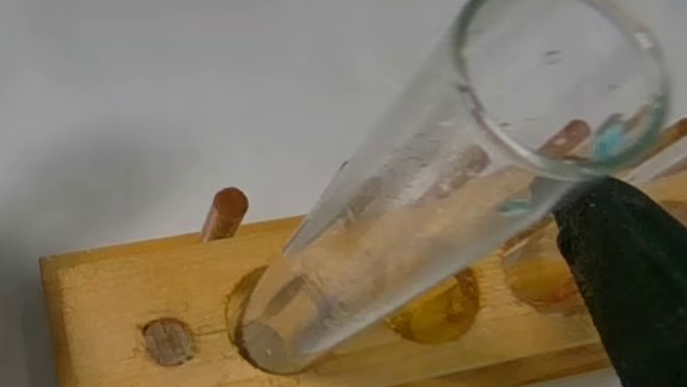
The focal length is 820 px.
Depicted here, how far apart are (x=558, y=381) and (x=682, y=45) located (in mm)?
145

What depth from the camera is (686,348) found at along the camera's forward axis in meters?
0.101

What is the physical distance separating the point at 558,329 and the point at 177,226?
12.3cm

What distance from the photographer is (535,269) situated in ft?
0.588

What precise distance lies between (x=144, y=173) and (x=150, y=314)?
11.3 centimetres

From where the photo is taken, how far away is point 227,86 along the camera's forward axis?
0.278m

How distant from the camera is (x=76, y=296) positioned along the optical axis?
14.8 centimetres

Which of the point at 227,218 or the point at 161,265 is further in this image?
the point at 227,218

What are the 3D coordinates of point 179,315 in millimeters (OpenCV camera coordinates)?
(-31, 23, 153)

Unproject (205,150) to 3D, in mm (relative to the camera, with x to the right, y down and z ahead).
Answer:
(-46, -14, 266)

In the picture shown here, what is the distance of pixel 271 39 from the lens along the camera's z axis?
290 millimetres

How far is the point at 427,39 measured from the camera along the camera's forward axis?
1.010 feet

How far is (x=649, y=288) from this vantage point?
0.109 metres

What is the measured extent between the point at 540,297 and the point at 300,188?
0.110 metres

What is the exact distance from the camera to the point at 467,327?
0.169m

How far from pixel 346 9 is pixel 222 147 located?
0.074 metres

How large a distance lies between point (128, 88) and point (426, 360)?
15.2 centimetres

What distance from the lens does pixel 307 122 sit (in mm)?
281

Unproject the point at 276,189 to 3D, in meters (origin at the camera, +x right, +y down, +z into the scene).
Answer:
(-0.023, -0.001, 0.267)
